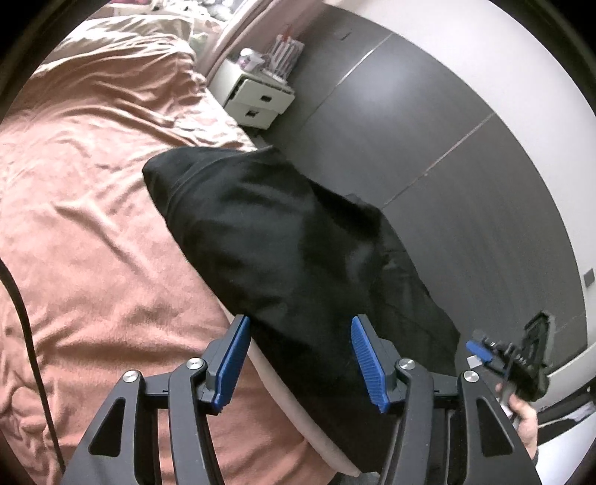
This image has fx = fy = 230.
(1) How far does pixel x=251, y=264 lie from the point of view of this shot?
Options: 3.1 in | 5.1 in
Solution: 5.1 in
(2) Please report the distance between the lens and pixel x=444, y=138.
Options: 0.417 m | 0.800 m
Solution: 0.800 m
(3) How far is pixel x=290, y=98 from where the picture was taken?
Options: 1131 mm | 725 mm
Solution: 1131 mm
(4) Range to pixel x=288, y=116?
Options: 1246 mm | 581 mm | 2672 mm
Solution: 1246 mm
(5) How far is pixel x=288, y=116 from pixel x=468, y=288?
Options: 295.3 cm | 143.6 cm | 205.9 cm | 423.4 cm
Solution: 143.6 cm
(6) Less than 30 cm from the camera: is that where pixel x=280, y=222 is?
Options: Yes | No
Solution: Yes
